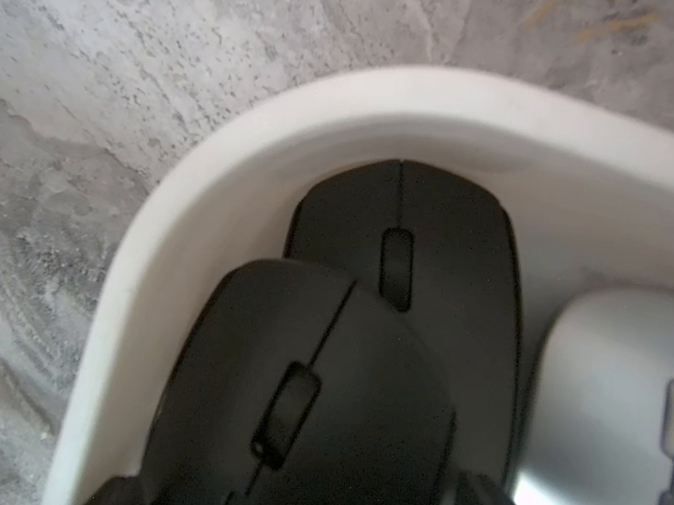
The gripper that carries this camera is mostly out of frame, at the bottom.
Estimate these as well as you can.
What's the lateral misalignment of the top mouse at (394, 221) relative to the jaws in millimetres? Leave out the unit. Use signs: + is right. +20
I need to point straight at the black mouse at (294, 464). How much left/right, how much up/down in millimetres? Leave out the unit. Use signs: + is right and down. (-2, -20)
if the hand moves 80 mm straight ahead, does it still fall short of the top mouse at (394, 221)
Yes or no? no
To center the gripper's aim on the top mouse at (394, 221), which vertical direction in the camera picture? up
